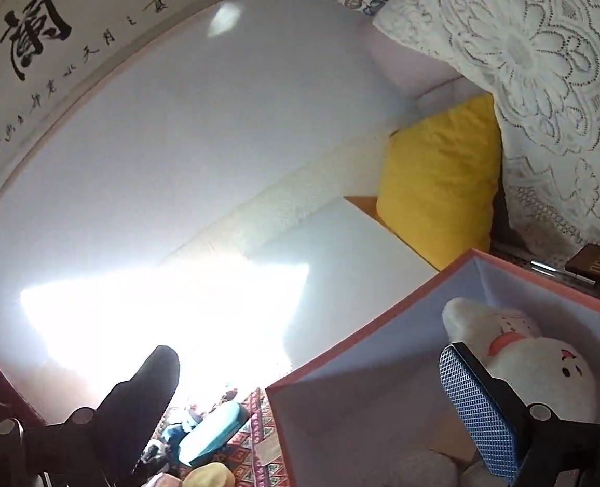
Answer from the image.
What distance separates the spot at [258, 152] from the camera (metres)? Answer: Roughly 0.788 metres
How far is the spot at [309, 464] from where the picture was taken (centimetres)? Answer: Roughly 28.4 centimetres
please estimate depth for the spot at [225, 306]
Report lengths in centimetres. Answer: Roughly 85.2 centimetres
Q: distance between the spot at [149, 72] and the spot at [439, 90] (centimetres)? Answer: Roughly 73.8 centimetres
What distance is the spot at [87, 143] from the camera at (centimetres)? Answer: Roughly 69.9 centimetres
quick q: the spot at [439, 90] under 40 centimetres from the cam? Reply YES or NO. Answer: NO
